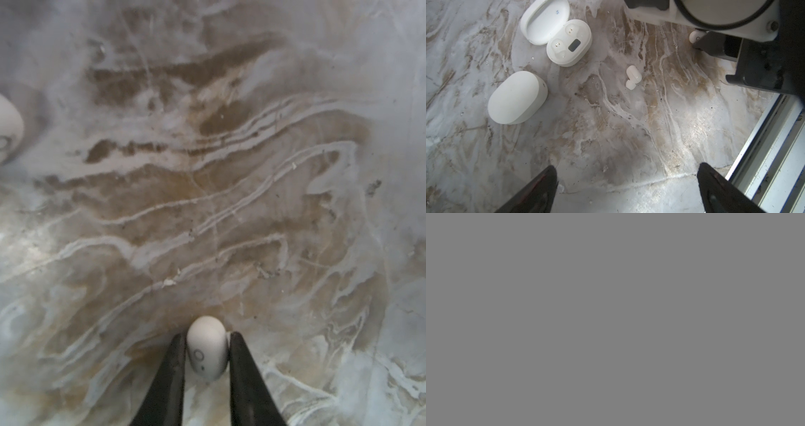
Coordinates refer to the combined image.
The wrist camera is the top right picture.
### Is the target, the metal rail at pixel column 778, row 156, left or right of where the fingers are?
right

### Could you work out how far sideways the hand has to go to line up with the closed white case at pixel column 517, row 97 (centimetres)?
left by 11.5 cm

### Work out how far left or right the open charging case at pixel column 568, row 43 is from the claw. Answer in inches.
left by 2.7 in

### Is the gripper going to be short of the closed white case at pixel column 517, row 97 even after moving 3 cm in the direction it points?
yes

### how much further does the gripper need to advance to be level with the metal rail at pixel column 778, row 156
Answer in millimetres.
53 mm

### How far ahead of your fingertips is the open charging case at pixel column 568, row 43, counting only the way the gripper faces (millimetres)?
117 mm

